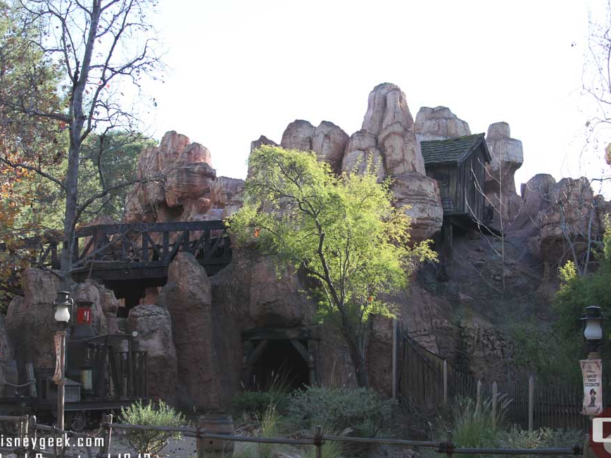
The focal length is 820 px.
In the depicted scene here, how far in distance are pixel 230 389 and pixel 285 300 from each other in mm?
2972

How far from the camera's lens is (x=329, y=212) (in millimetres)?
20723

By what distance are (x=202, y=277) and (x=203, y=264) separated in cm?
320

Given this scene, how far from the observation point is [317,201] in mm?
20565

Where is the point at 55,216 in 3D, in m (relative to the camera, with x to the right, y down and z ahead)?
(-10.30, -0.52, 33.94)

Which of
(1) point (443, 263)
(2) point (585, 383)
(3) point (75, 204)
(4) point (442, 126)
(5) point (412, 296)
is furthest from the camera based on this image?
(4) point (442, 126)

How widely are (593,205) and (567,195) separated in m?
1.76

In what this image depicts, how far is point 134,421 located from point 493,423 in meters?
6.77

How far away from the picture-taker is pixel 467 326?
27249 millimetres

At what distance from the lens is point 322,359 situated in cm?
2306

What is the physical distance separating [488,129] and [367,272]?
2208 centimetres

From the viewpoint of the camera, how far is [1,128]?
2074 cm

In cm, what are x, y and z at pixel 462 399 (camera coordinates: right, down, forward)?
(363, 395, 1903)

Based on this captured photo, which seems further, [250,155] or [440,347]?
[440,347]

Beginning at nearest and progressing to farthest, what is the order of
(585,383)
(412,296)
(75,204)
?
(585,383) → (75,204) → (412,296)

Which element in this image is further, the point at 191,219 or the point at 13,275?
the point at 191,219

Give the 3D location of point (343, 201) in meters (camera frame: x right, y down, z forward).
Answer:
(0.95, -0.69, 20.76)

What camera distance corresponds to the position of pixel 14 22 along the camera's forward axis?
90.6 ft

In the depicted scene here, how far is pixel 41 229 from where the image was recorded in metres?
24.6

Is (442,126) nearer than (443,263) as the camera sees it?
No

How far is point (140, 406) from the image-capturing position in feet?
47.8

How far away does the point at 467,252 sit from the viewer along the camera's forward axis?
34.3 metres

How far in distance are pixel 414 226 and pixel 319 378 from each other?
25.2 ft
